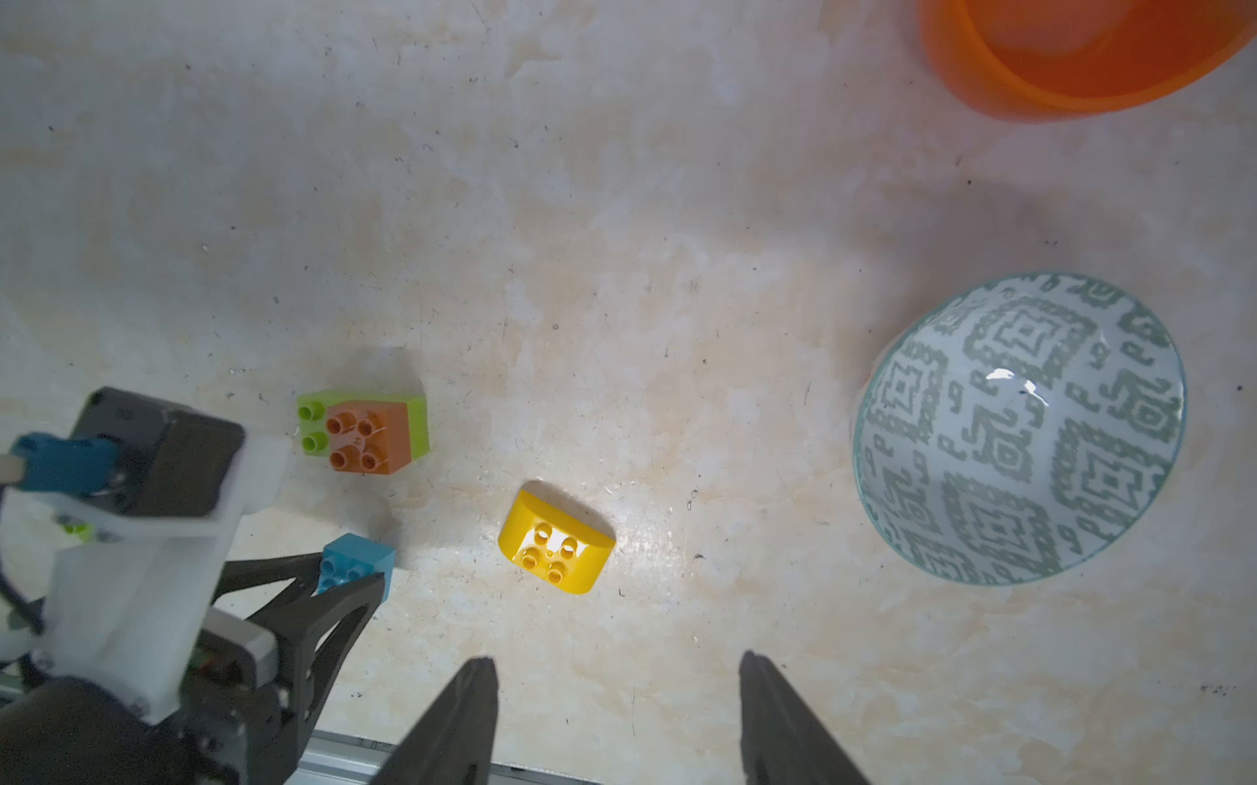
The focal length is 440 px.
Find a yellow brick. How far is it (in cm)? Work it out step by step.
Location: (554, 541)
Edges: (507, 519), (599, 571)
Size in the image = sqrt((599 - 507)^2 + (571 - 519)^2) = 106 px
Real size: about 5.8 cm
Distance from the camera = focal length * real size / size in the image = 440 * 5.8 / 106 = 24.1 cm
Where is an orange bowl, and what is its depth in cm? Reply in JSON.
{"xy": [1088, 53], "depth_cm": 17.8}
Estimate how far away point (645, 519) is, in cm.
25.3
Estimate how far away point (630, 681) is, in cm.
27.8
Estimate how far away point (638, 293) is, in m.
0.226
